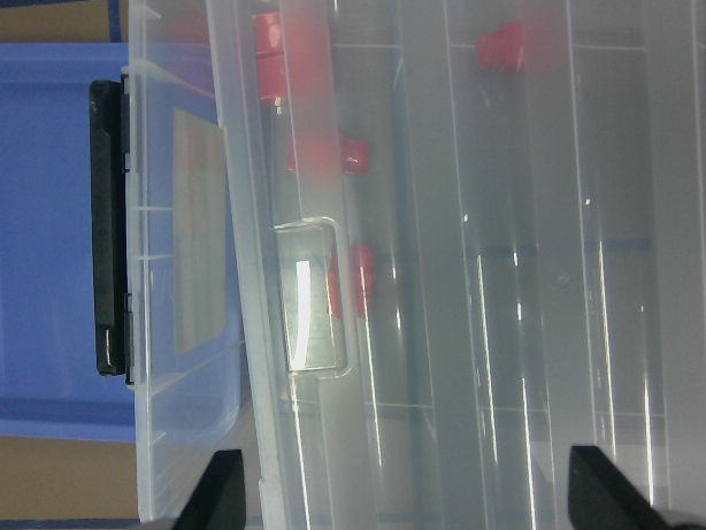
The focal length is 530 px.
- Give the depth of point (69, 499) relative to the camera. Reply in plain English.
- It's 48.8 cm away.
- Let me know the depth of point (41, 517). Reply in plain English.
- About 49.2 cm.
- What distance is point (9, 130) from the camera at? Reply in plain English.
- The depth is 46.6 cm.
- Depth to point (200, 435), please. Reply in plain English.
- I'd estimate 36.5 cm.
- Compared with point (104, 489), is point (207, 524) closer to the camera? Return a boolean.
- true
